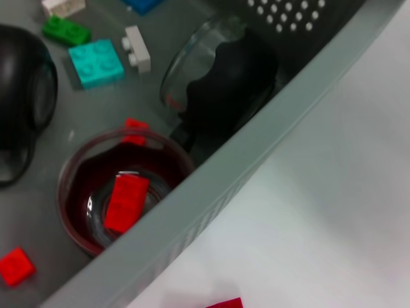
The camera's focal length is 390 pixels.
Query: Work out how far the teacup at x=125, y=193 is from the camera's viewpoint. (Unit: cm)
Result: 24 centimeters
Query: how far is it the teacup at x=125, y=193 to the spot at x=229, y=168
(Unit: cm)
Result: 14 centimeters
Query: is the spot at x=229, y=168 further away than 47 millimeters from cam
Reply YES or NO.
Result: YES
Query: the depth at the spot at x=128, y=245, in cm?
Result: 9 centimeters
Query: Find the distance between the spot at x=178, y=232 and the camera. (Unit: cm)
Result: 10 centimeters
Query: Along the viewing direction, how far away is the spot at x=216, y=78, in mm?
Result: 227 millimeters
